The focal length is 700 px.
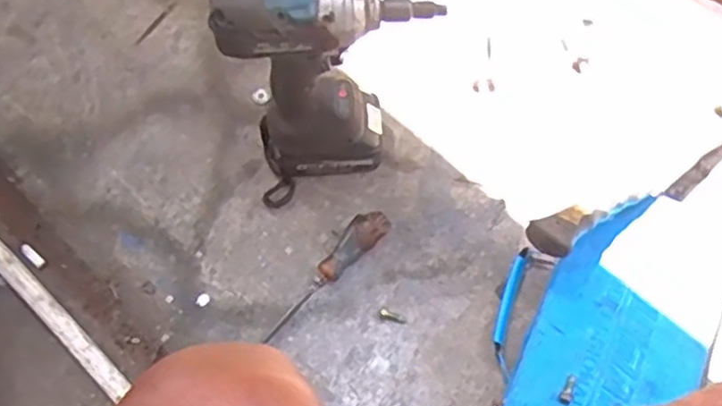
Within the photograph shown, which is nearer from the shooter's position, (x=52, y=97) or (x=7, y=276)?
(x=7, y=276)

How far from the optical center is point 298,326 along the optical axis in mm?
674

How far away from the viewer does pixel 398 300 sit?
68.2cm

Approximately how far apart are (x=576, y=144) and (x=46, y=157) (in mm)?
549

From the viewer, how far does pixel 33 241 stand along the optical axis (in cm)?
70.9

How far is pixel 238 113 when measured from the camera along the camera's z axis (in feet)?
2.46

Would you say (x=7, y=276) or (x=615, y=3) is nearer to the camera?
(x=7, y=276)

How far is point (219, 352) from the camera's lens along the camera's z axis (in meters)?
0.36

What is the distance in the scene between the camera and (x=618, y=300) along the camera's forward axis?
0.62m

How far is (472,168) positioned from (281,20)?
30.3 cm

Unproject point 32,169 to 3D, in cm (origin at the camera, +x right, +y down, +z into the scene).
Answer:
(-33.2, -3.3, 74.1)

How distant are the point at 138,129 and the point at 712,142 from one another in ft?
1.98

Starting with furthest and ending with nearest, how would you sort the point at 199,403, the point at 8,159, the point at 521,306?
the point at 8,159 > the point at 521,306 > the point at 199,403

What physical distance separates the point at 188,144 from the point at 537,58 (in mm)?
387

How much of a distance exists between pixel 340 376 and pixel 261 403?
1.051ft

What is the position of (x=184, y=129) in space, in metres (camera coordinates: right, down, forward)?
(-0.185, -0.077, 0.760)

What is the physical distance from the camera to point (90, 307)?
2.260 feet

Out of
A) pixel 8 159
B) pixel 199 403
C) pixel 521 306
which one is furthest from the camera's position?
pixel 8 159

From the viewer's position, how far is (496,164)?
749mm

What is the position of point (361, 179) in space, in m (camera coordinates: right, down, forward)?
(0.002, -0.024, 0.730)

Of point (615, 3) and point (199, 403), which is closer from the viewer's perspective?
point (199, 403)

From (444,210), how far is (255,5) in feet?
0.98

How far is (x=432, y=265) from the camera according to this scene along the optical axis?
2.289 feet
